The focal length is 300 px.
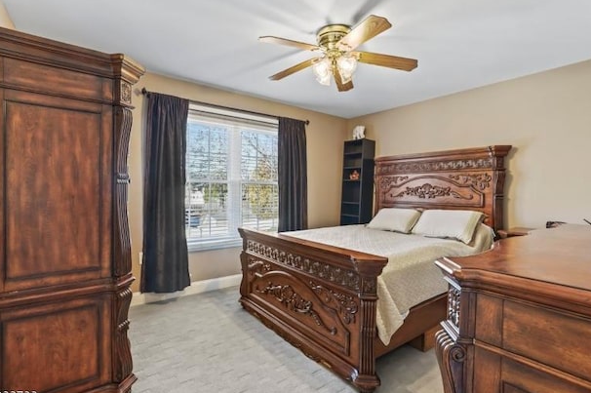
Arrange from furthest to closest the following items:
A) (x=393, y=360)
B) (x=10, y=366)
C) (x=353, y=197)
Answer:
(x=353, y=197), (x=393, y=360), (x=10, y=366)

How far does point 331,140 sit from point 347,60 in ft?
9.05

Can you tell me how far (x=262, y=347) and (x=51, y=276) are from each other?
1.54 meters

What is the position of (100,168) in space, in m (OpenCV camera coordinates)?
(-1.09, -0.16, 1.67)

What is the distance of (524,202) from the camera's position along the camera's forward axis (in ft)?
10.4

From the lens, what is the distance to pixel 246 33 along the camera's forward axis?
240cm

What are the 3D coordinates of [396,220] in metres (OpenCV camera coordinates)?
(1.25, 0.30, 3.66)

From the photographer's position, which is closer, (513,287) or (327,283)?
(513,287)

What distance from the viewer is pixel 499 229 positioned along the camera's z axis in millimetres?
3263

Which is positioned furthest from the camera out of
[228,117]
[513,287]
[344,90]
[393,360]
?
[228,117]

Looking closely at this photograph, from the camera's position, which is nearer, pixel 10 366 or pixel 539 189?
pixel 10 366

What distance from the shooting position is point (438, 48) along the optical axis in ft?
8.52

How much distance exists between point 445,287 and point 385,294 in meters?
0.86

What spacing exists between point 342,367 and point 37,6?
324 centimetres

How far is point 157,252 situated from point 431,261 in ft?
9.02

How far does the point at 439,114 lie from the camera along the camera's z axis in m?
3.91

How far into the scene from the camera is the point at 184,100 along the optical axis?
343cm

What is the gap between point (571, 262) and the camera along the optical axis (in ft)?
3.12

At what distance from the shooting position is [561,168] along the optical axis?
9.61ft

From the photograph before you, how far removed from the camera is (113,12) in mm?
2134

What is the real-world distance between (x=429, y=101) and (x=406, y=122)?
16.1 inches

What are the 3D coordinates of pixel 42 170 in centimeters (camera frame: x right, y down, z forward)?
(-129, -13, 151)
